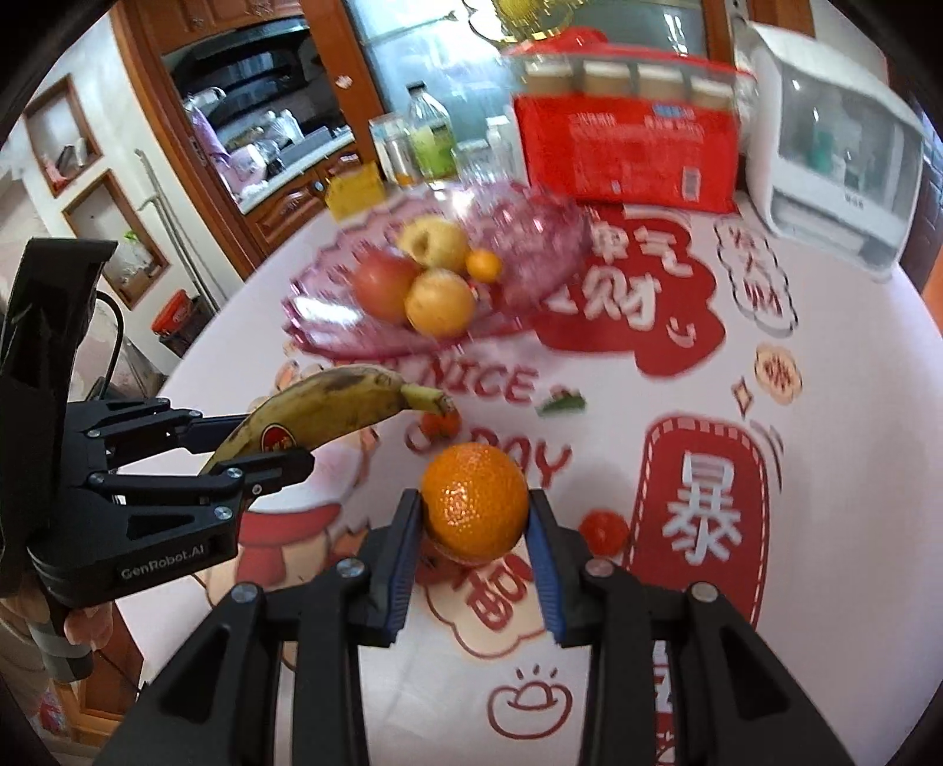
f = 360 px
Stretching a string straight from the camera to each, which of the yellow fruit near 437,243 or the banana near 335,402 needs less string?
Answer:
the banana
If the items were listed from top to bottom as they appear in the image, would the yellow fruit near 437,243 come after the banana?
Answer:
no
Suppose the wrist-camera picture is spun 180 degrees. Of the banana or the yellow fruit near 437,243, which ends up closer to the image's bottom?
Answer:
the yellow fruit
